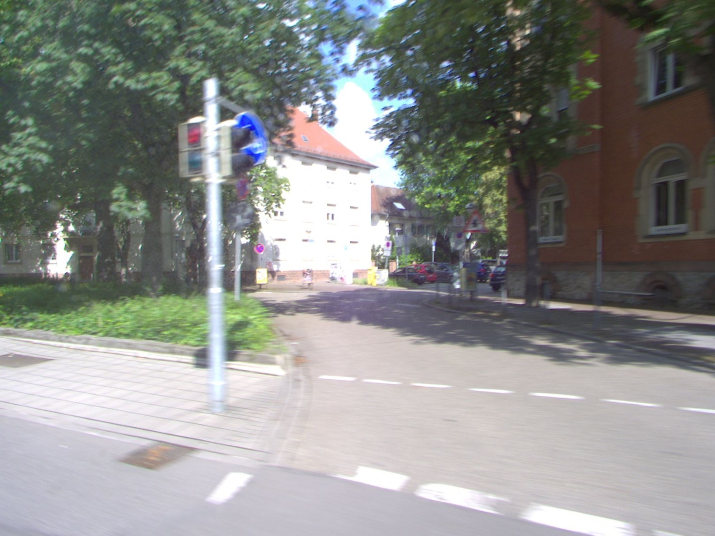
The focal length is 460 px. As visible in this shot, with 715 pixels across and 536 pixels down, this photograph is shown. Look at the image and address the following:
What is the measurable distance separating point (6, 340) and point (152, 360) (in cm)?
401

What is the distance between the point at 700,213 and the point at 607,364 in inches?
356

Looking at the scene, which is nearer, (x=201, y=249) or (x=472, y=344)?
(x=472, y=344)

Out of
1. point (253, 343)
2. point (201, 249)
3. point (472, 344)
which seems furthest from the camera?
point (201, 249)

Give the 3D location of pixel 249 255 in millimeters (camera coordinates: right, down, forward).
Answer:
(-8191, -912, 34723)

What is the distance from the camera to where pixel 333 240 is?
1567 inches

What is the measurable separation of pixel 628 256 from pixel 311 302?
11395mm

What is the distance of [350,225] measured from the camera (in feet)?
135

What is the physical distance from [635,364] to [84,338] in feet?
31.1

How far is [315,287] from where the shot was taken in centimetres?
3074

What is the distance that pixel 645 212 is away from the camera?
1505 centimetres

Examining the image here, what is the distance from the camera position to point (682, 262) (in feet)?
45.3

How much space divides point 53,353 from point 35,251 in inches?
1485

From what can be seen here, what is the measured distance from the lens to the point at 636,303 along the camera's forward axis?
15134 millimetres

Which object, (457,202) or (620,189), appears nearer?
(620,189)

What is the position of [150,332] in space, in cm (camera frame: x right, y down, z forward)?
(-375, 112, 816)

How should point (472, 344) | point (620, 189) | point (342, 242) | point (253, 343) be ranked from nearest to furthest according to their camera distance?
point (253, 343) < point (472, 344) < point (620, 189) < point (342, 242)

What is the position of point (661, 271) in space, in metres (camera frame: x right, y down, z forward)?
(9.21, 0.13, 14.40)

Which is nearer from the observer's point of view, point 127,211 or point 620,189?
point 127,211

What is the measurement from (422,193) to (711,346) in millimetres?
39069

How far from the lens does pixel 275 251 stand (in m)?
35.8

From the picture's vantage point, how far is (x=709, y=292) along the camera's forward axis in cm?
1298

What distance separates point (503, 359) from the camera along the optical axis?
7.40 m
